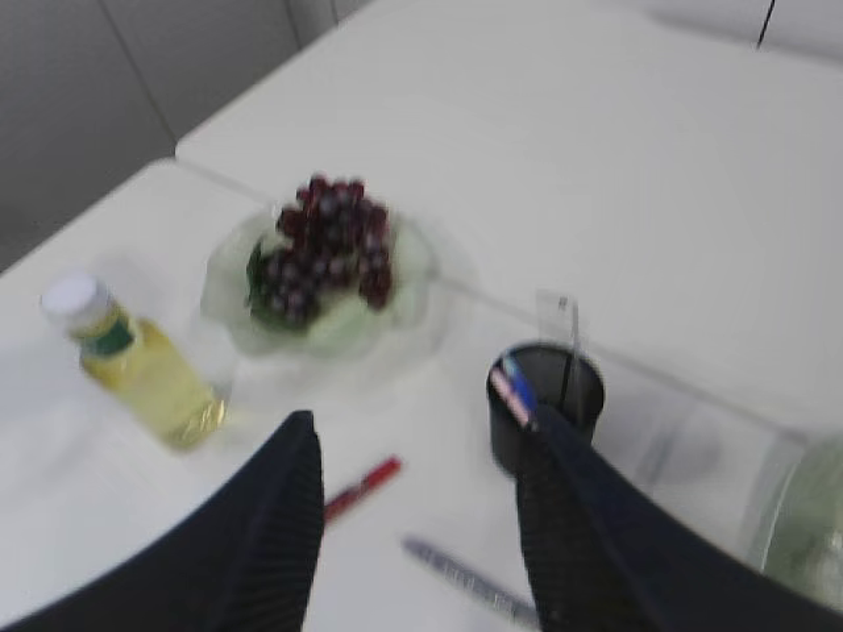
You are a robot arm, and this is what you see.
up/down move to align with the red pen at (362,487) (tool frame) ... 29.0 cm down
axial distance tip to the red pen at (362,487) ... 31.3 cm
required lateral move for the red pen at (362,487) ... Left
